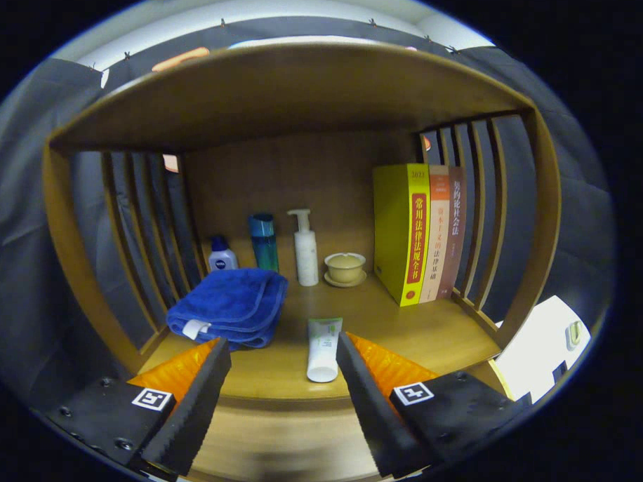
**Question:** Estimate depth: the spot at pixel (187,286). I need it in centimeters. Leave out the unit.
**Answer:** 43.5

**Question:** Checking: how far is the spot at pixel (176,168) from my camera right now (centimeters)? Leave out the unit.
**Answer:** 42.2

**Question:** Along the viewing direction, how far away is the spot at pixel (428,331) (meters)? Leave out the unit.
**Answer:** 0.359

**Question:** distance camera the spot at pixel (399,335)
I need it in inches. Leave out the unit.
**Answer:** 14.3

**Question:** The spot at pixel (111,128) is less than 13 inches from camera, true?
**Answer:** Yes

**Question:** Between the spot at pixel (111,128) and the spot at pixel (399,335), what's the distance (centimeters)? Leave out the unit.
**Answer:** 55.6

